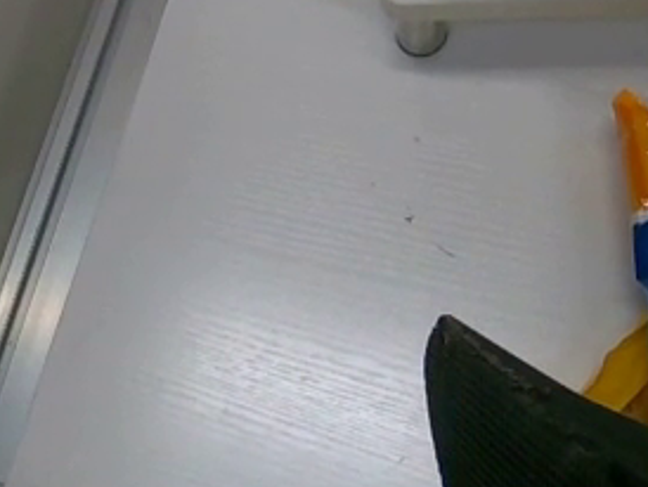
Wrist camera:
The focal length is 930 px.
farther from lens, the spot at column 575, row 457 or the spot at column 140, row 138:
the spot at column 140, row 138
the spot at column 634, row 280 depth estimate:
0.45 m
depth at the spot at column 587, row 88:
0.47 m
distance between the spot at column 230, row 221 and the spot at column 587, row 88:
0.19 m
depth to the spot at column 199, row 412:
0.44 m
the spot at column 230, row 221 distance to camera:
0.47 m
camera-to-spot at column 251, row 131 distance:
0.48 m
